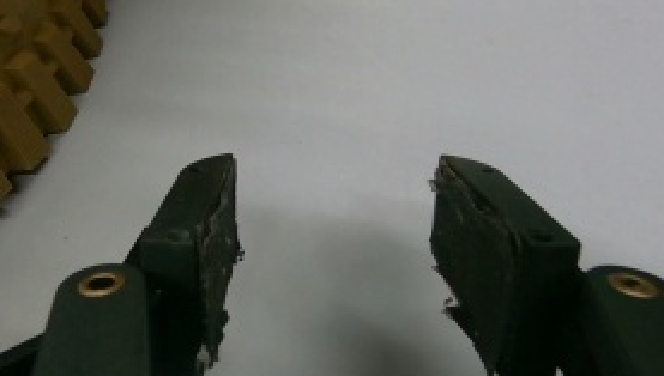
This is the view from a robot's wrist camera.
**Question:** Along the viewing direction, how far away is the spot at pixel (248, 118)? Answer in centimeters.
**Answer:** 16.6

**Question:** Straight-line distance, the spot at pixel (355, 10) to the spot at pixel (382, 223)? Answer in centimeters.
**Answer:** 9.1

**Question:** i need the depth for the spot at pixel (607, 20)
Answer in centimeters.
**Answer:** 18.7

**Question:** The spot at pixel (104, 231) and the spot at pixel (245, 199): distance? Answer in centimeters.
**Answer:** 4.1

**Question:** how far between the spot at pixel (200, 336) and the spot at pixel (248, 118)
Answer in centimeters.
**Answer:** 10.2

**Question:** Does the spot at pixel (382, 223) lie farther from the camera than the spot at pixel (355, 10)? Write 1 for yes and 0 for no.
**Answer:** 0

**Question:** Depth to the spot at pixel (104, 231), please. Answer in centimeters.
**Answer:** 14.5

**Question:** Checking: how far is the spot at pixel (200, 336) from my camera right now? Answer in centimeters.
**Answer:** 7.4

